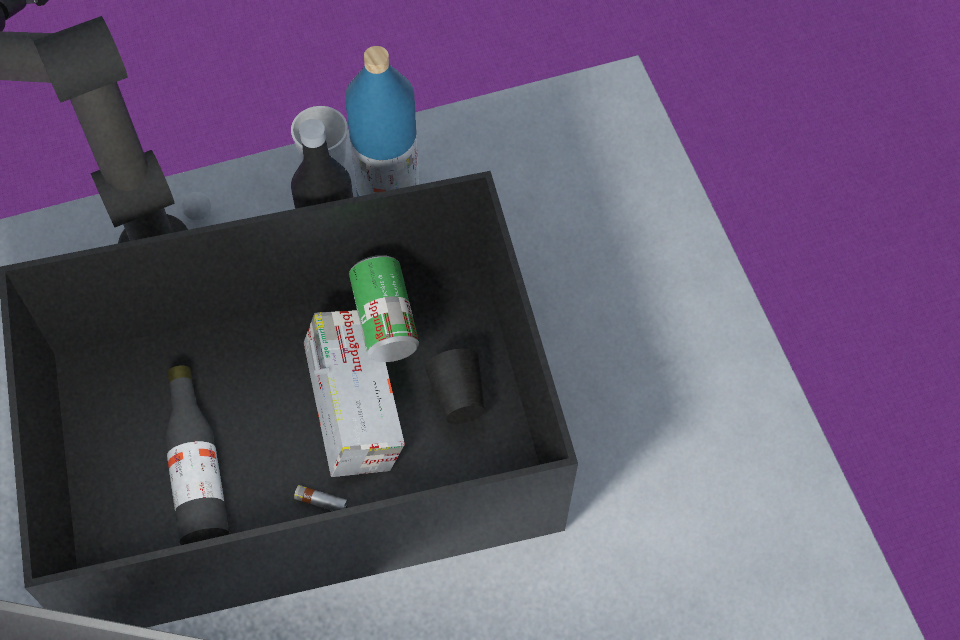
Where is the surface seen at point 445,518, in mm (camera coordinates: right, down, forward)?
(-39, 226, 1513)

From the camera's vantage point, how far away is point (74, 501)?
1.664 m

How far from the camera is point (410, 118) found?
1.690 meters

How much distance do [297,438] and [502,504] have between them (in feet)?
1.072

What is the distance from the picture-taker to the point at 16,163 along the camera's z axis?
294.8 cm

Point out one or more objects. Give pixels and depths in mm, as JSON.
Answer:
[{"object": "can", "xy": [383, 308], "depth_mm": 1642}]

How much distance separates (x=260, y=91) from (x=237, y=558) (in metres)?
1.786

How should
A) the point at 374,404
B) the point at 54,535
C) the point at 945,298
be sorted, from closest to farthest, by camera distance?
the point at 54,535, the point at 374,404, the point at 945,298

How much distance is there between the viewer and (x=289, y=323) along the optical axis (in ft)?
5.862

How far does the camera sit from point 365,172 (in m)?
1.767

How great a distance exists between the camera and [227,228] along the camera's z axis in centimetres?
160.3

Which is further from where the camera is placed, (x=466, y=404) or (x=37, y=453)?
(x=466, y=404)

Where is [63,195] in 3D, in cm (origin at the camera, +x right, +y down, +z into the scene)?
(-91.0, -27.2, 290.9)

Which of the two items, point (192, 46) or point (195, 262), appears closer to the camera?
point (195, 262)

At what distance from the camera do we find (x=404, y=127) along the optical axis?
5.545ft

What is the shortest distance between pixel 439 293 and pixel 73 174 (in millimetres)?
1433

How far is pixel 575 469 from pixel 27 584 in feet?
1.953

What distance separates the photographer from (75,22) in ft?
10.305
